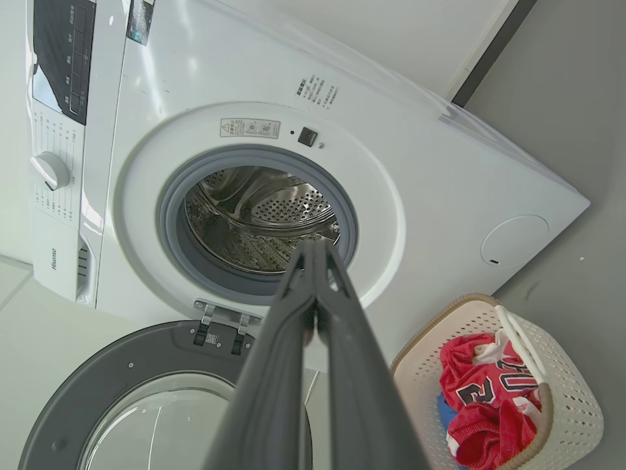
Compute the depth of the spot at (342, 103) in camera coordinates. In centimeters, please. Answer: 40.1 cm
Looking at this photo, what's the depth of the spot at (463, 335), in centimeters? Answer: 58.2 cm
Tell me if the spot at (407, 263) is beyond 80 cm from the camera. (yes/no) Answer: no
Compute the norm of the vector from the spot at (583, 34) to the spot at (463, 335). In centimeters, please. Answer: 67.7 cm
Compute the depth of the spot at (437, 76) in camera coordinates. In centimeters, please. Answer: 93.1 cm
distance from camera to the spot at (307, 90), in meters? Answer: 0.392 m
